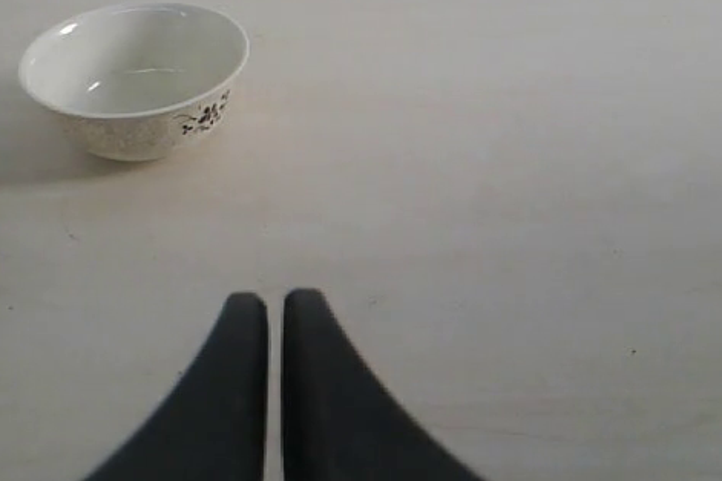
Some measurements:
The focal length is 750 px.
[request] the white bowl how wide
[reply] 11.0 centimetres
